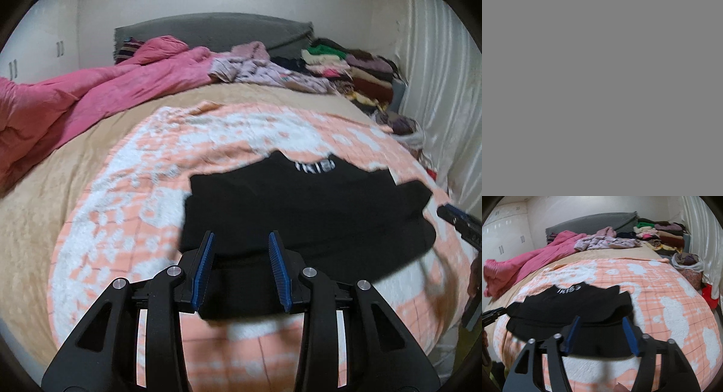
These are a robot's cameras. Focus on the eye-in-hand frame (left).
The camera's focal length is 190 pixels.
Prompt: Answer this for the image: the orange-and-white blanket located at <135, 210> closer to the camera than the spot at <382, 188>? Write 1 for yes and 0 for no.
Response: 1

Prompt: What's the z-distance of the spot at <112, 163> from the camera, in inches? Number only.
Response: 11.9

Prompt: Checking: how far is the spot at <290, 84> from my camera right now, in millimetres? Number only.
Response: 803

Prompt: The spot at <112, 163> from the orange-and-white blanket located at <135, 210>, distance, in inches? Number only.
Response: 6.1

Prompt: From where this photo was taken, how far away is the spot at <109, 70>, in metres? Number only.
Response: 0.635

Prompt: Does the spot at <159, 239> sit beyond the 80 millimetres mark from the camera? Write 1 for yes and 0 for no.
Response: 1

